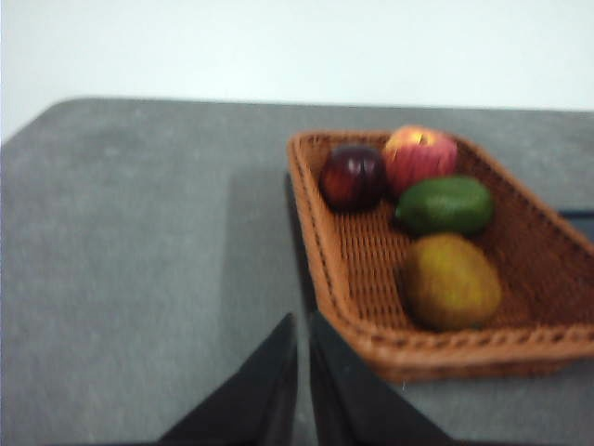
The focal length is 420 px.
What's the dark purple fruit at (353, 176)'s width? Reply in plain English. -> The dark purple fruit at (353, 176) is approximately 62 millimetres in width.
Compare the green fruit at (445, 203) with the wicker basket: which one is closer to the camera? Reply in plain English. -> Comparing the green fruit at (445, 203) with the wicker basket, the nearer to the camera is the wicker basket.
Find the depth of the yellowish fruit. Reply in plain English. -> The picture puts the yellowish fruit at a depth of 261 millimetres.
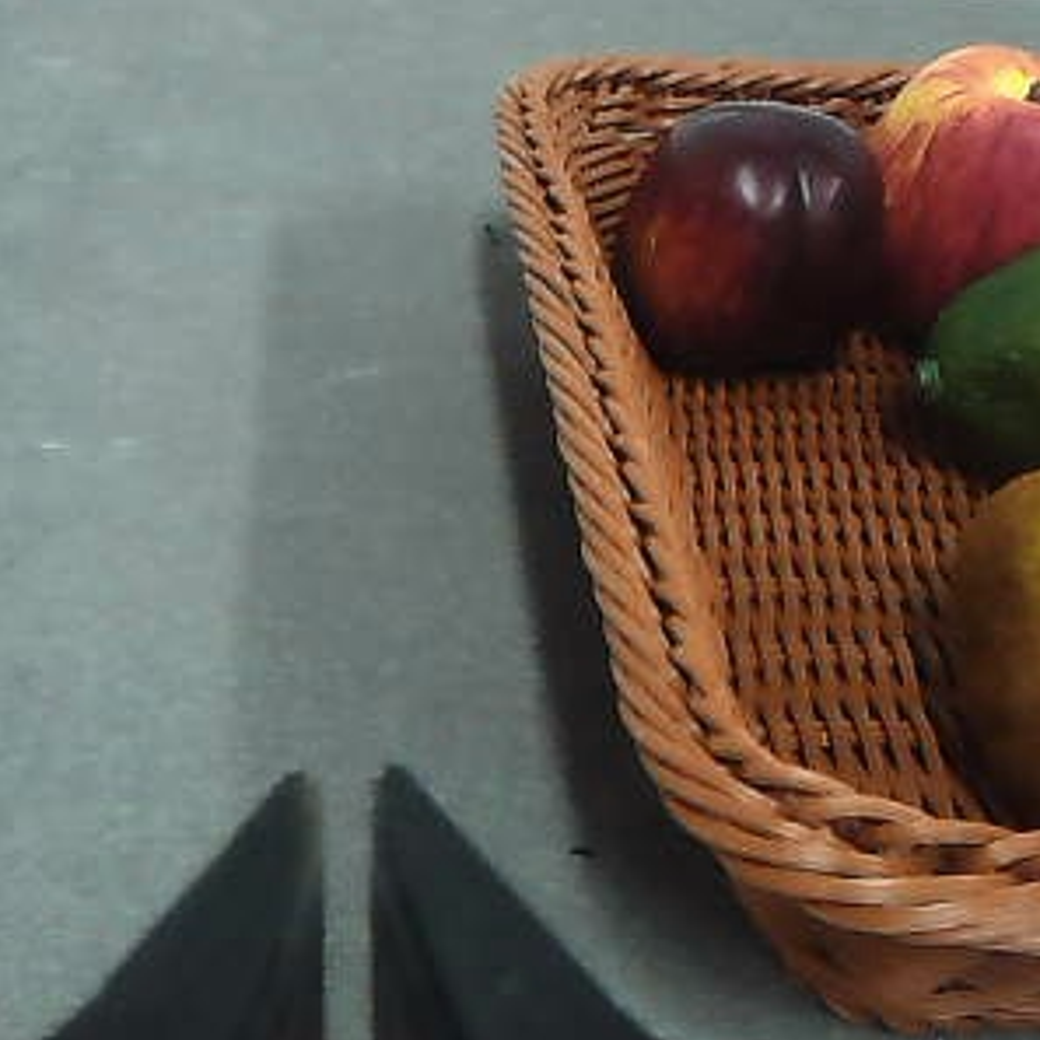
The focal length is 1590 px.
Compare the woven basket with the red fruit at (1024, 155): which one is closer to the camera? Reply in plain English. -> Comparing the woven basket with the red fruit at (1024, 155), the nearer to the camera is the woven basket.
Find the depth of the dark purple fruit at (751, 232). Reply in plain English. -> The picture puts the dark purple fruit at (751, 232) at a depth of 365 millimetres.
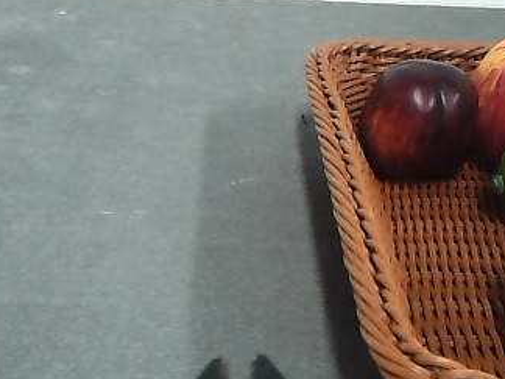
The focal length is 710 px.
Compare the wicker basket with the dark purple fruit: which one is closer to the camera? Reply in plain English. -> Comparing the wicker basket with the dark purple fruit, the nearer to the camera is the wicker basket.
